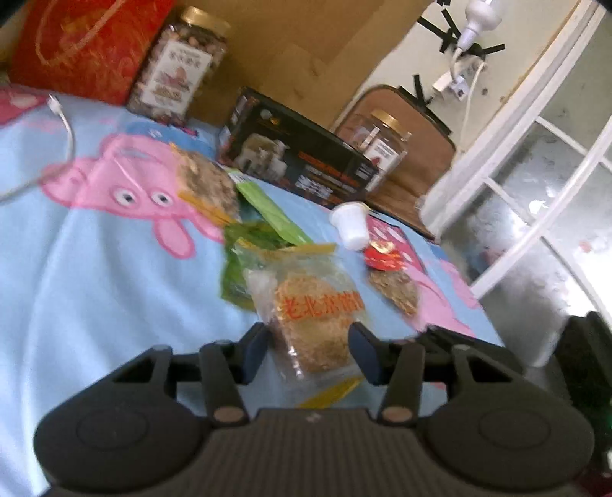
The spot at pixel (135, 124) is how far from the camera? approx. 9.5 inches
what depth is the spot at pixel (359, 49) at approx. 16.4 inches
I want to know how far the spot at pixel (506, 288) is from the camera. approx. 22.9 inches
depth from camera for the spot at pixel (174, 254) approx. 6.3 inches
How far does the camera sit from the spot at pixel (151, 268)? approx. 5.6 inches
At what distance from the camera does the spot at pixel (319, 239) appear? approx. 11.5 inches
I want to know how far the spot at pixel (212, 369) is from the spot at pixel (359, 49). approx. 22.1 inches
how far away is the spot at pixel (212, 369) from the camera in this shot approx. 3.0 inches
